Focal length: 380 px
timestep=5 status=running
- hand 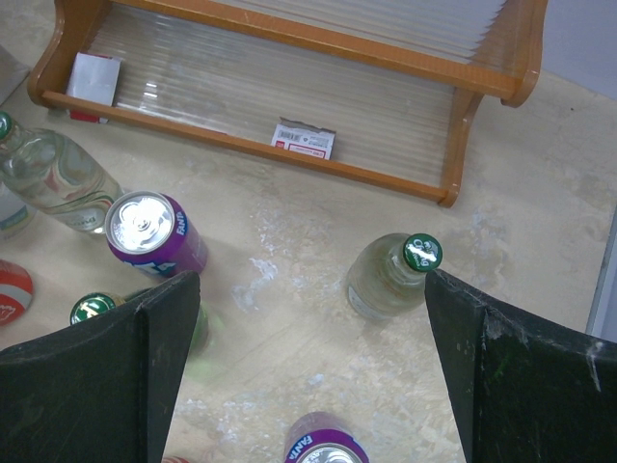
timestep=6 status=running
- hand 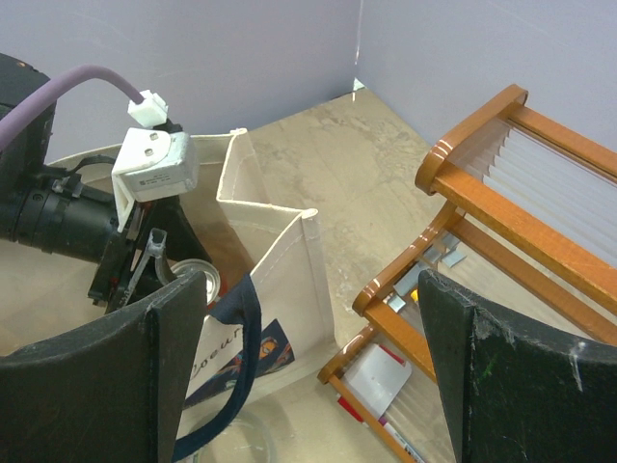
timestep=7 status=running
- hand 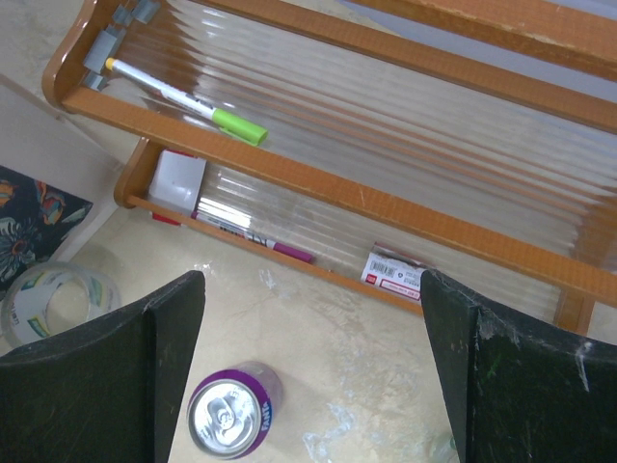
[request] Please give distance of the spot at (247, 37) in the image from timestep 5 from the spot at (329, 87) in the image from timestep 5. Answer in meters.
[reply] 0.130m
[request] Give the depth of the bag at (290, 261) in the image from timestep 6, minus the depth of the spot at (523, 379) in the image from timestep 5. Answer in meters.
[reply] 0.191m
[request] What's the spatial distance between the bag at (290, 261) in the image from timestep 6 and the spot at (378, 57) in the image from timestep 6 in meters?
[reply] 0.561m
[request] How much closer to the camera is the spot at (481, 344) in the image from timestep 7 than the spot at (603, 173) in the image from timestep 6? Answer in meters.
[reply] 0.135m
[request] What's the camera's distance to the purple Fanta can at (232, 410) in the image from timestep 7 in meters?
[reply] 0.278m
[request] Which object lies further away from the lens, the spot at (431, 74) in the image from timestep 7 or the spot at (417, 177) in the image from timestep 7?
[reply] the spot at (417, 177) in the image from timestep 7
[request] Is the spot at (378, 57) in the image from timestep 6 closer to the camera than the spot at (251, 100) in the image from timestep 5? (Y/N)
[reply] N
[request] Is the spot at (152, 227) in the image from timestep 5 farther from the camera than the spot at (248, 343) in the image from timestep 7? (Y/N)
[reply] N
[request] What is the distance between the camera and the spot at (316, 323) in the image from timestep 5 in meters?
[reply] 0.399m
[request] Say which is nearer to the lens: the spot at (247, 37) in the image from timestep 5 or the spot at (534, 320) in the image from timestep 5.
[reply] the spot at (534, 320) in the image from timestep 5
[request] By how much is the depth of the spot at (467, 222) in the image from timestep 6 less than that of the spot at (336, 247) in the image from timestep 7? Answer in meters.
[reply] 0.059m
